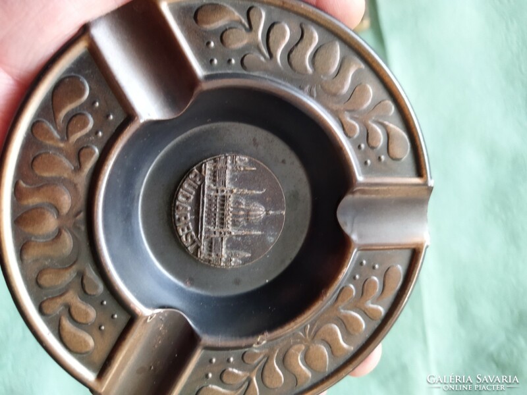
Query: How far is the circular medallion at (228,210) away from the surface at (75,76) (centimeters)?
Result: 5.2 cm.
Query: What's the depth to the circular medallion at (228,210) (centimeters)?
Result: 20.4 cm.
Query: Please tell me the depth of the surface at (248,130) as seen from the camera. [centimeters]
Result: 20.6 cm.
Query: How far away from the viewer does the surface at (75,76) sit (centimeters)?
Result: 18.1 cm.
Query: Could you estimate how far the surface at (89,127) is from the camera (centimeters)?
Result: 18.2 cm.
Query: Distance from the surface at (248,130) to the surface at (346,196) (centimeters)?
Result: 3.2 cm.
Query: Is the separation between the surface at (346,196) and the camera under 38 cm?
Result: Yes.
